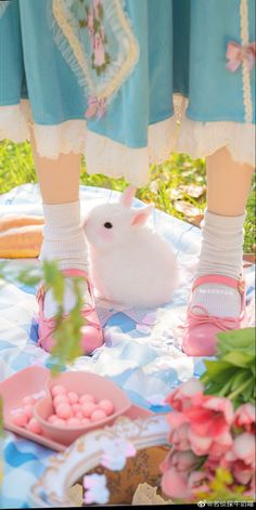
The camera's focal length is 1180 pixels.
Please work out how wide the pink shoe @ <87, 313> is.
0.10 m
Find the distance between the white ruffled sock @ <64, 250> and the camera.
1.62 m
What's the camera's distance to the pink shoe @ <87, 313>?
1.59 m
